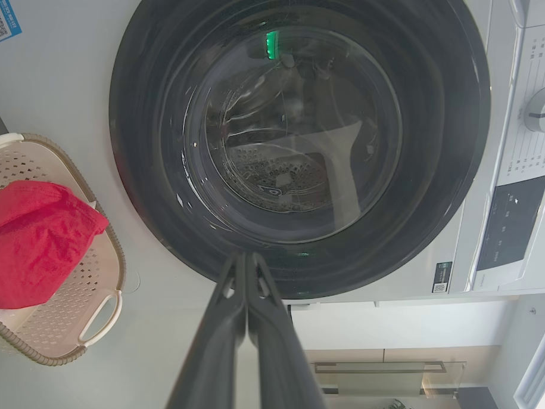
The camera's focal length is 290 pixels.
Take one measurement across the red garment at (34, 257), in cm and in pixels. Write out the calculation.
Physical span ≈ 13.1 cm
Opposite edges: (4, 188), (51, 295)
Span in the image = √((51 − 4)² + (295 − 188)²) = 117 px
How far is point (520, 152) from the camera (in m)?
0.393
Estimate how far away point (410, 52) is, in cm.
32.3
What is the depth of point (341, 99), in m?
0.404
